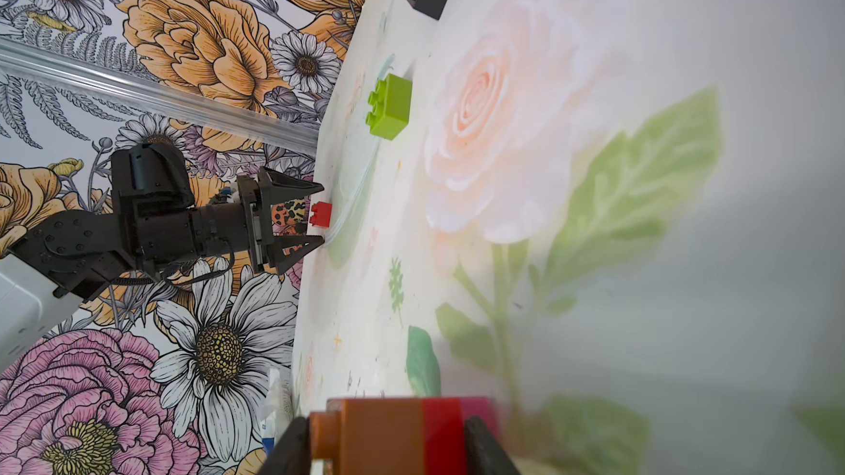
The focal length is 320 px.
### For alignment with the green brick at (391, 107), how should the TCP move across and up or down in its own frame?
1 mm to the right / 66 mm up

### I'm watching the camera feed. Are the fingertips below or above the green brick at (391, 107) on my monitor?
below

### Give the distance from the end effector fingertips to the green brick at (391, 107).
198 mm

